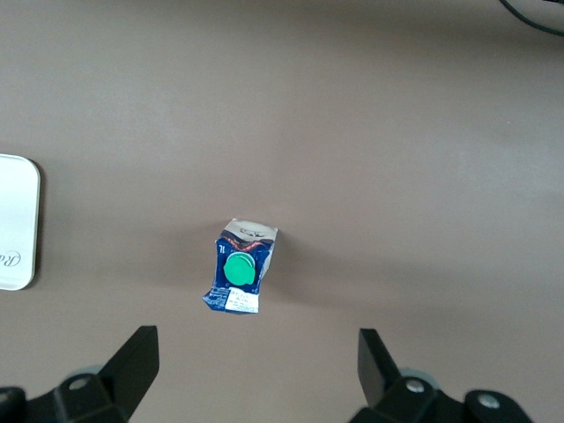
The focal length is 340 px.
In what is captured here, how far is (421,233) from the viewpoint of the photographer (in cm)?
55.0

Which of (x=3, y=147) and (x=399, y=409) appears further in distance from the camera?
(x=3, y=147)

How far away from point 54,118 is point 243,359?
500mm

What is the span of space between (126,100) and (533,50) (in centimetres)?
63.7

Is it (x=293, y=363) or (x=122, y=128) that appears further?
(x=293, y=363)

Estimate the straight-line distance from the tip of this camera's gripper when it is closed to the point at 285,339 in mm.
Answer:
435

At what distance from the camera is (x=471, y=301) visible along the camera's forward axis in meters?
0.561

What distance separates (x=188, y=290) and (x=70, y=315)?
20.6cm

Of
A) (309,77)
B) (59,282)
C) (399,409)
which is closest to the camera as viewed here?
(399,409)

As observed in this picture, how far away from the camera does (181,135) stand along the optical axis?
53.9 centimetres

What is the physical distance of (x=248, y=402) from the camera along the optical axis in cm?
58.3

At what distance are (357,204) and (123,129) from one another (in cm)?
39.0

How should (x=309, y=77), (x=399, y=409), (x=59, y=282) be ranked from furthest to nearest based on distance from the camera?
(x=59, y=282) > (x=309, y=77) > (x=399, y=409)

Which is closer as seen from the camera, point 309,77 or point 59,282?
point 309,77

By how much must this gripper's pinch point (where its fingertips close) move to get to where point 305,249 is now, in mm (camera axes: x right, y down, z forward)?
(45, 0, 391)

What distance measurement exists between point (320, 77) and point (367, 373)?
482 millimetres

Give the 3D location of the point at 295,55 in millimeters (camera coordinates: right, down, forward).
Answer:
(18, -244, 525)

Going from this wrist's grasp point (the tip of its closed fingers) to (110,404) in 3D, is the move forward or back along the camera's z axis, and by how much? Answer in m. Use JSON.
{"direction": "back", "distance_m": 0.062}

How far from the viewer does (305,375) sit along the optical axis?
57.7cm

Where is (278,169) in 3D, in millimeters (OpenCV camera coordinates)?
(-9, -69, 543)

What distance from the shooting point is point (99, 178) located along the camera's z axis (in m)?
0.547

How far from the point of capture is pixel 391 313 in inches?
22.21

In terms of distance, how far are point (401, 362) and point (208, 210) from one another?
41.2 centimetres

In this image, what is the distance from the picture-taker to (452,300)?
56.1 cm

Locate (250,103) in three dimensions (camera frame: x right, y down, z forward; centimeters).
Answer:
(-5.3, -17.1, 53.3)

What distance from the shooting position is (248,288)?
0.353 meters

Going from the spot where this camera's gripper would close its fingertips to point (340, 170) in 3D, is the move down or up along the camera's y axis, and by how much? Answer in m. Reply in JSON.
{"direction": "up", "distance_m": 0.127}
